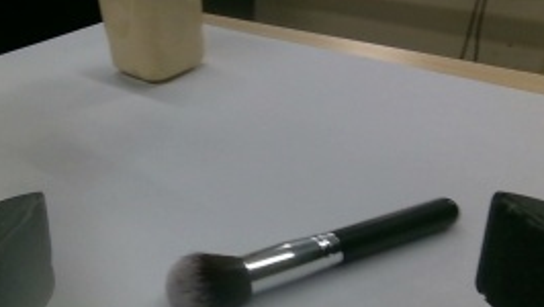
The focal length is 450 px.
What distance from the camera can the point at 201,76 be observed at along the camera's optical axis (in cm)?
45.7

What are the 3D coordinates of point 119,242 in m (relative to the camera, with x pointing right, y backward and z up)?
(-0.089, -0.249, -0.052)

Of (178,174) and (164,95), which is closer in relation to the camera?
(178,174)

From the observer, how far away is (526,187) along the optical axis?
0.960 feet

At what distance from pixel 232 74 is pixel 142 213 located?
0.735ft

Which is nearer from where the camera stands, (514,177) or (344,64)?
(514,177)

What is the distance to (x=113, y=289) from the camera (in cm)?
22.0

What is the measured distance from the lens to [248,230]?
0.26 m

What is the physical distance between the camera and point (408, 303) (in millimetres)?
216

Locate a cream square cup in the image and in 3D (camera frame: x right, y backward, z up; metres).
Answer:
[152, 13], at (-0.111, -0.406, 0.129)

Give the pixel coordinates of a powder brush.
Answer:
(303, 248)

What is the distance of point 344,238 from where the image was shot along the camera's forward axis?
23.1 cm

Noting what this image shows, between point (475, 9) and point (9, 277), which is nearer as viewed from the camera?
point (9, 277)

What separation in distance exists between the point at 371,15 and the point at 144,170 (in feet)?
4.67

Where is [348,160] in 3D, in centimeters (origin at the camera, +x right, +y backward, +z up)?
(5.3, -32.0, -0.5)

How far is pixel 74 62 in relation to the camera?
0.50 metres

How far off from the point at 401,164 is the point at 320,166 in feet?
0.18

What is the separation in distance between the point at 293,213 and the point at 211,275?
3.38 inches

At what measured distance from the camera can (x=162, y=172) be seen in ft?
1.01
